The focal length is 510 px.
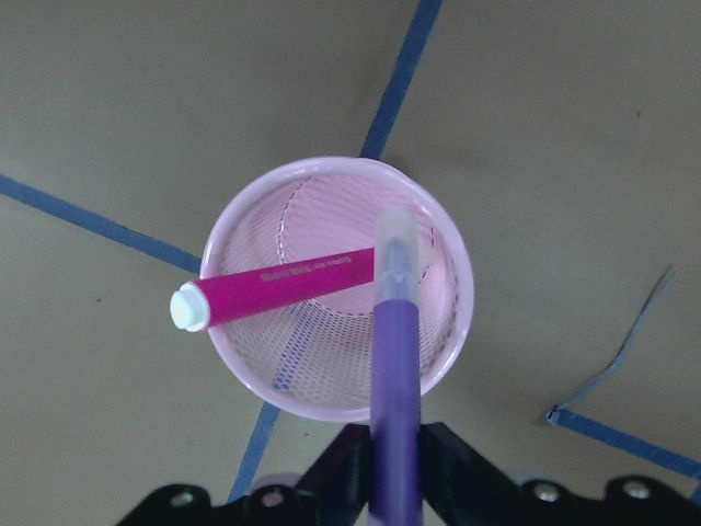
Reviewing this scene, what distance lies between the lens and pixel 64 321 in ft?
0.936

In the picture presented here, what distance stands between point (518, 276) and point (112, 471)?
0.264 m

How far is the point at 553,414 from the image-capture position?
272 mm

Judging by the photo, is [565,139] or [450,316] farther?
[565,139]

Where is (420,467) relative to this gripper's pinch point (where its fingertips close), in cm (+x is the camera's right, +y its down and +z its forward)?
(0.5, -0.3, -2.4)

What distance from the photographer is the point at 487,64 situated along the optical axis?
23.5 cm

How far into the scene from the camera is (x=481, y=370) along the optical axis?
0.272 metres

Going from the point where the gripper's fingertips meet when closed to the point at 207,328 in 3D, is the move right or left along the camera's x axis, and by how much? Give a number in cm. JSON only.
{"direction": "left", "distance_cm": 5.7}

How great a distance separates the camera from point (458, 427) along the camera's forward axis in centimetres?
28.1

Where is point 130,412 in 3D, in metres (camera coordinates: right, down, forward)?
(-0.130, 0.086, 0.296)

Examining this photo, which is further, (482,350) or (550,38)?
(482,350)

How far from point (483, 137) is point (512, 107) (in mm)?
18

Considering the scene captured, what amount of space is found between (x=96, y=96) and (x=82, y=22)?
0.035m

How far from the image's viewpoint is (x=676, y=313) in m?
0.256

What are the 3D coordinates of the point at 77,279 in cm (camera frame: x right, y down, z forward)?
(-15.2, 0.8, 27.9)

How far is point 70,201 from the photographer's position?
0.268 meters

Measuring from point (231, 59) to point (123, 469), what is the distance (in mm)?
244

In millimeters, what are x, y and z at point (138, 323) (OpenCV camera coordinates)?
(-119, 33, 282)

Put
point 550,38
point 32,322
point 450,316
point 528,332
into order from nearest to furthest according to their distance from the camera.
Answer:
point 450,316, point 550,38, point 528,332, point 32,322

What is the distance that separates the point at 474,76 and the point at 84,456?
0.307 m

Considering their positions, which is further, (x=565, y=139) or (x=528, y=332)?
(x=528, y=332)

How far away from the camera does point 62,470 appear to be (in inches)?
12.20

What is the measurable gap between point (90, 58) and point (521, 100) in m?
0.210

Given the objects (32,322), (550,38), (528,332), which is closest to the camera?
(550,38)

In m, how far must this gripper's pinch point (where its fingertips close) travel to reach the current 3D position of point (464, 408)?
0.129

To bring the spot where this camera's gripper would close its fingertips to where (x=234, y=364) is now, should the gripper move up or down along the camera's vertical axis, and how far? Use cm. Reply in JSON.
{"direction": "up", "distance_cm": 2.3}

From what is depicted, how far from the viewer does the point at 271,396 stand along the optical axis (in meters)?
0.177
